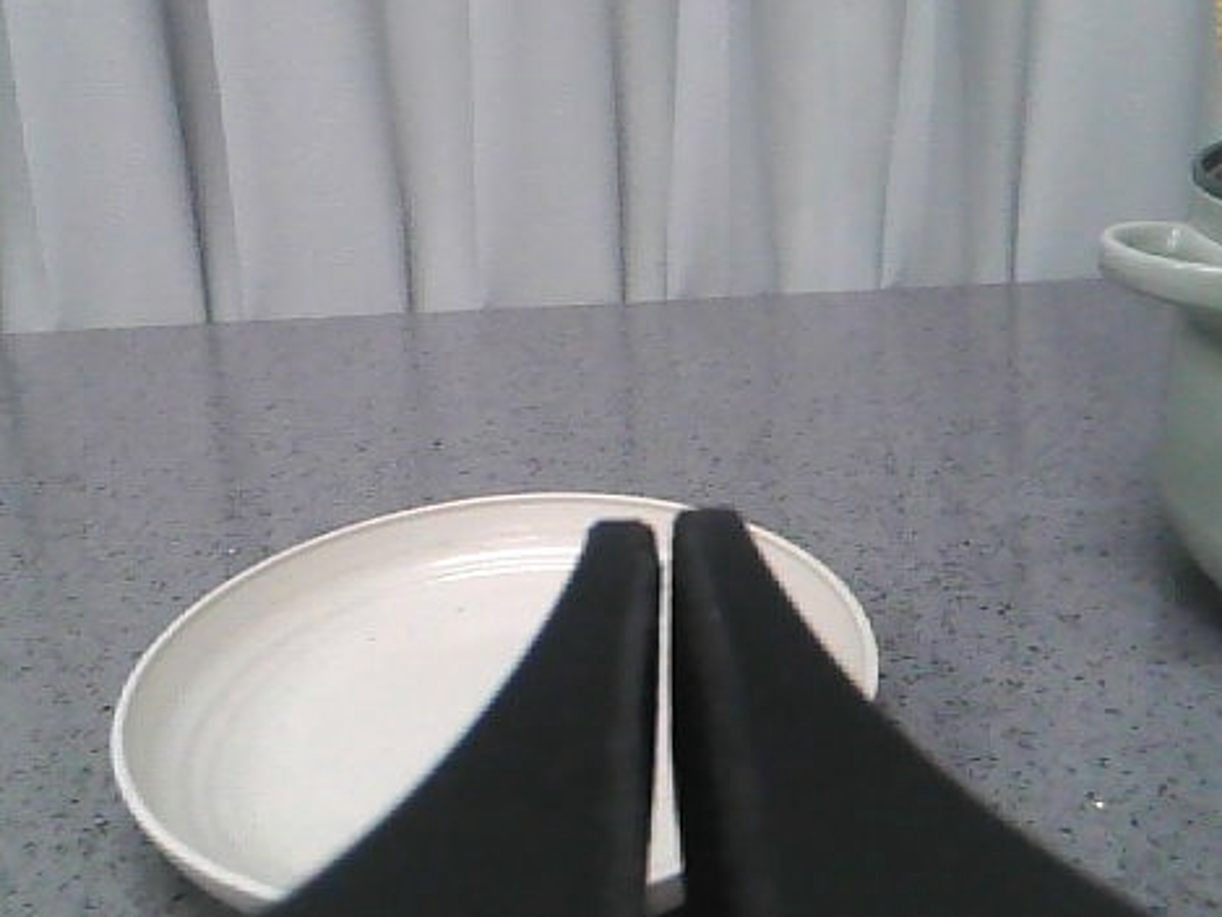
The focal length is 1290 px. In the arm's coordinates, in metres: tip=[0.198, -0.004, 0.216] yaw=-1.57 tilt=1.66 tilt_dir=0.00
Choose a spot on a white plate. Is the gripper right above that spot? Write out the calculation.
White plate: at (319, 681)
Spot straight below the gripper: below the picture
Offset right in the picture: about -0.097 m
Offset up in the picture: about 0.214 m
Picture right, in the arm's axes = (cos(yaw), sin(yaw)) = (cos(-1.57), sin(-1.57)) = (0.001, -1.000)
Picture up, in the arm's axes = (-sin(yaw), cos(yaw)) = (1.000, 0.001)
Move = offset right * picture right + offset up * picture up = -0.097 * (0.001, -1.000) + 0.214 * (1.000, 0.001) = (0.214, 0.097) m
Goal = tip + move = (0.198, -0.004) + (0.214, 0.097) = (0.412, 0.093) m
Distance to move = sqrt(0.214^2 + 0.097^2) = 0.235 m
Lined up (within 0.02 m)? 0.235 >= 0.02, so no
